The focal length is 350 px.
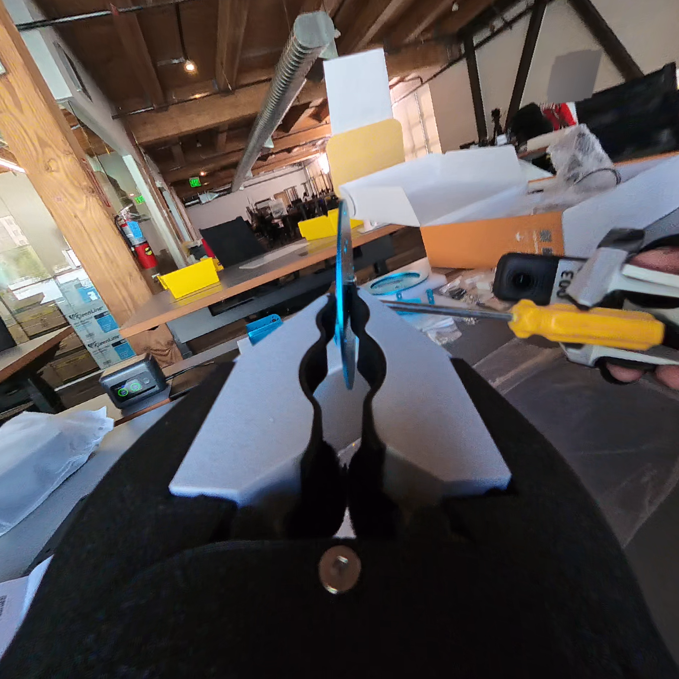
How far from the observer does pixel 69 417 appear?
0.450m

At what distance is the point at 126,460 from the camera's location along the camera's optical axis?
0.071 m

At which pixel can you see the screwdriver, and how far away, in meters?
(584, 327), 0.155 meters

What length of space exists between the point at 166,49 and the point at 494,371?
6541mm

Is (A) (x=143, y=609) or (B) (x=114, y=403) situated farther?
(B) (x=114, y=403)

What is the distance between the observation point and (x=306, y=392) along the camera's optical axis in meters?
0.086

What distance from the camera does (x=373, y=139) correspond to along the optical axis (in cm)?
131.0

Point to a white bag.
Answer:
[13,477]

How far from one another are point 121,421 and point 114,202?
12.324 ft

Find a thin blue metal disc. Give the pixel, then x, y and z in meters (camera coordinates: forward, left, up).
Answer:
(344,270), at (0.130, -0.002, 0.026)

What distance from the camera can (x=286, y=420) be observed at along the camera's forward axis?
0.078 meters

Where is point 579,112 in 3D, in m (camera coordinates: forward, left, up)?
(1.926, -1.384, 1.311)

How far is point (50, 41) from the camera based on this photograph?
124.29 inches

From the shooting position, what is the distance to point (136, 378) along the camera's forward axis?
546 mm

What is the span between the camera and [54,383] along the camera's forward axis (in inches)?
146.75

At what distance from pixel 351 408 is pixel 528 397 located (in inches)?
6.32

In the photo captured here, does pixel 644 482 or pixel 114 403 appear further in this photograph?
pixel 114 403

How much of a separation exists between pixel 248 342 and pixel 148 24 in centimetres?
560.9

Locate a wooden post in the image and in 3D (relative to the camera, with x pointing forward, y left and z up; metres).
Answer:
(35,136), at (1.971, 1.714, 1.155)

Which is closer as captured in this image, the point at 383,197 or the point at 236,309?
the point at 383,197

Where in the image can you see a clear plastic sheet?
(598, 428)

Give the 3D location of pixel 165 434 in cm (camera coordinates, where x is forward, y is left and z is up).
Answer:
(7.6, 3.7, -2.0)
